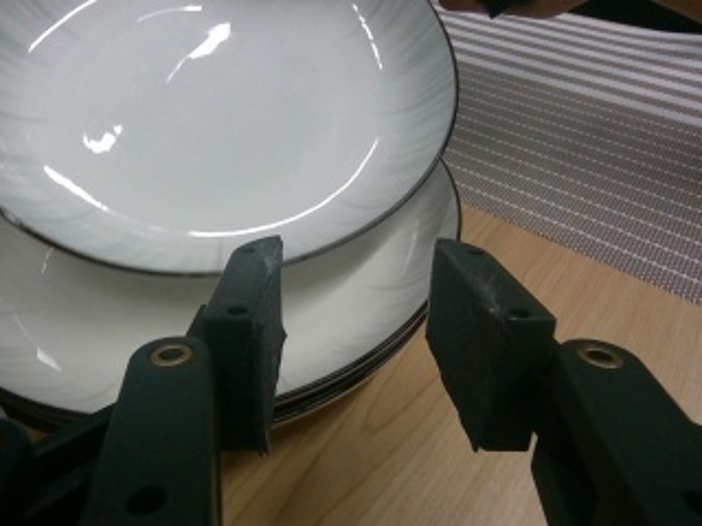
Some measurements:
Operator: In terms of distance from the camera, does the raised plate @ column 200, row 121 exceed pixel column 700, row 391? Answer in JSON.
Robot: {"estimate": true}
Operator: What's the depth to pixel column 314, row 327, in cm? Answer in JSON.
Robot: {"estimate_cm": 15.9}
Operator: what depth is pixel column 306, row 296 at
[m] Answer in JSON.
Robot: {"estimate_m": 0.171}
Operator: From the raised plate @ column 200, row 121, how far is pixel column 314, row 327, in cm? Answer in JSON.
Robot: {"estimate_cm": 10.4}
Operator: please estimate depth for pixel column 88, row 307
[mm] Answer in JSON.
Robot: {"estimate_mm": 159}
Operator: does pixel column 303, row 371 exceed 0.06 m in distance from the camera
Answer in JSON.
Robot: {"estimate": true}
